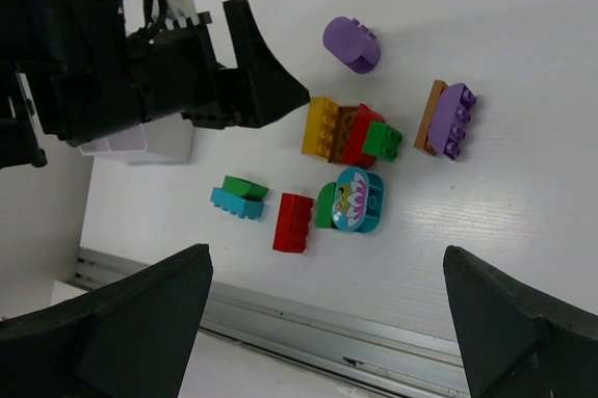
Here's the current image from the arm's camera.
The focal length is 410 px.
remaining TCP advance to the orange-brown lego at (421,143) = 0.19 meters
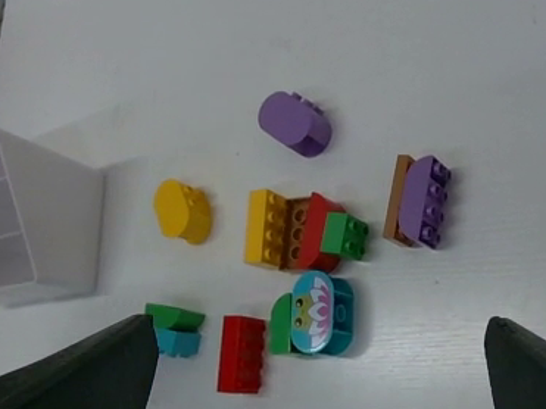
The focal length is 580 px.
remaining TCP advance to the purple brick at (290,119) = 0.32 meters
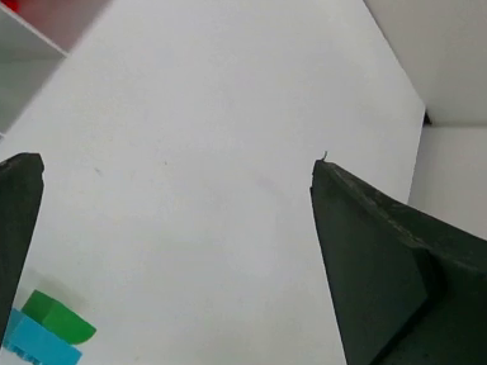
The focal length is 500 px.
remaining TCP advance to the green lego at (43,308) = 0.03 meters
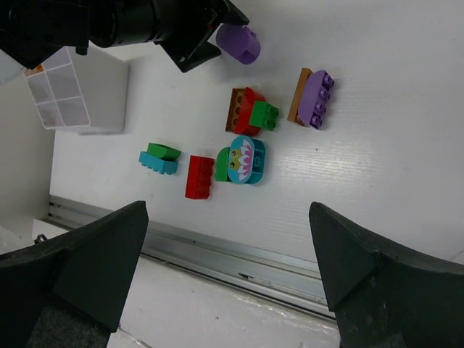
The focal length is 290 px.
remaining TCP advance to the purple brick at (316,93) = 0.19 meters
